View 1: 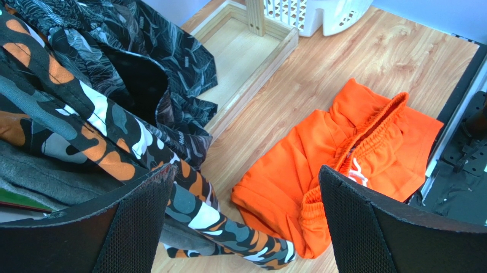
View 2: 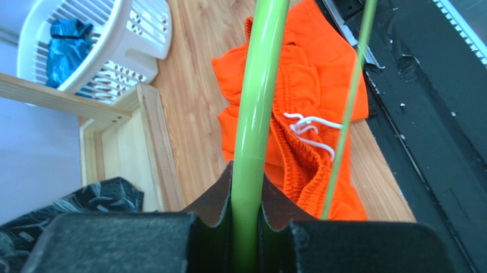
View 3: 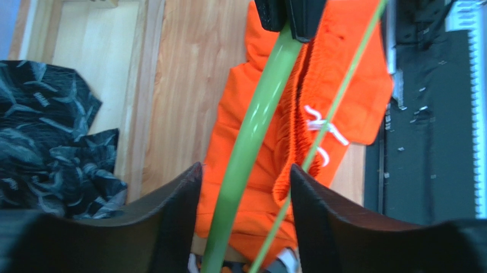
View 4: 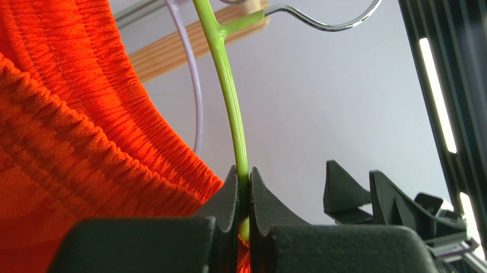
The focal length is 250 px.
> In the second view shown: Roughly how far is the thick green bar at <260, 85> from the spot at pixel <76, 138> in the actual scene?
817 millimeters
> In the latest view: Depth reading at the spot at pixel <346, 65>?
712 millimeters
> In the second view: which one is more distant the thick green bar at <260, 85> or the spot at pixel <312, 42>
The spot at pixel <312, 42>
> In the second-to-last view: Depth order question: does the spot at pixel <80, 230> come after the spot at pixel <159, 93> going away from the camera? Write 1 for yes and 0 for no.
0
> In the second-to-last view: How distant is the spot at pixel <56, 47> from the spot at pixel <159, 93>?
246 millimeters
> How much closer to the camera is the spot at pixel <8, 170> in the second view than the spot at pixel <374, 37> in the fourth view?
125 millimeters
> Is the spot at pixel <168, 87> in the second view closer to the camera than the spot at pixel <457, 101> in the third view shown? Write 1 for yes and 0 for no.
0
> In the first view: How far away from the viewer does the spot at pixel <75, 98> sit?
156 millimeters
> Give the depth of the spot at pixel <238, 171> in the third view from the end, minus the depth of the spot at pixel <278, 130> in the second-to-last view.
-284 millimeters
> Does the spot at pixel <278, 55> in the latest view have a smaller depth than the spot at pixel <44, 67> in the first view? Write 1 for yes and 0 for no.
0
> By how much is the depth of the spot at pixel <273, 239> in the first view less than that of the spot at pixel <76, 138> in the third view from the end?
391 millimeters
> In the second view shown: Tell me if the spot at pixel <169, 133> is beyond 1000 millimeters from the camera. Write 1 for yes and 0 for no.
0
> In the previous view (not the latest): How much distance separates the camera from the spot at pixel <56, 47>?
487 millimeters
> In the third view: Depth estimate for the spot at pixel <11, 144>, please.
409 millimeters
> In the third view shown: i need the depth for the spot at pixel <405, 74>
379 millimeters
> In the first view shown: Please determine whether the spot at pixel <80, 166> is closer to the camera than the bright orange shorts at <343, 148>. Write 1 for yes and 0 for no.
1
